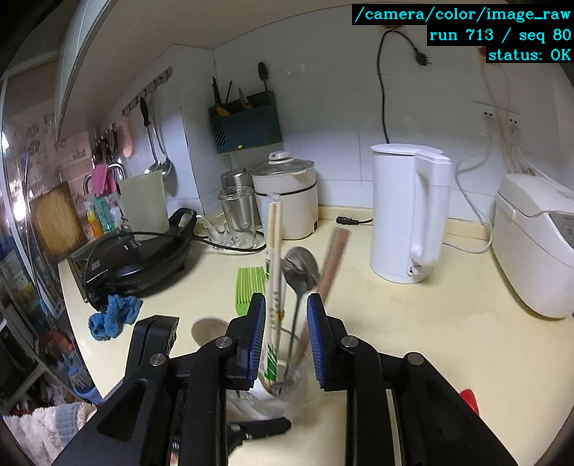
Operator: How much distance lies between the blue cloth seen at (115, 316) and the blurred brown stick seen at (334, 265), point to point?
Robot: 43.7 cm
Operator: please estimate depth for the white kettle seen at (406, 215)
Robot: It's roughly 31.2 cm from the lens.
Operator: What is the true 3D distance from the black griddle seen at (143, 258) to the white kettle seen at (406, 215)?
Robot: Just about 51.1 cm.
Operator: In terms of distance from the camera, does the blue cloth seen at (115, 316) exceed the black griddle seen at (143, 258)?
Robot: No.
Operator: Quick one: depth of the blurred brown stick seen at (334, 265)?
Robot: About 13.8 cm.
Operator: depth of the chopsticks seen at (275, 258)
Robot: Roughly 17.0 cm from the viewpoint.
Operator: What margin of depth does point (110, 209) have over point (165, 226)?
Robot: Point (110, 209) sits 50.3 cm further back.
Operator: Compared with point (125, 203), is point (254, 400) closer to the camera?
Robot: Yes.
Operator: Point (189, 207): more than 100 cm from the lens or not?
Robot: No.
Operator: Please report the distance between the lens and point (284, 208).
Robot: It's roughly 52.9 cm from the lens.
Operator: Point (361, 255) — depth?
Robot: Roughly 47.5 cm from the viewpoint.
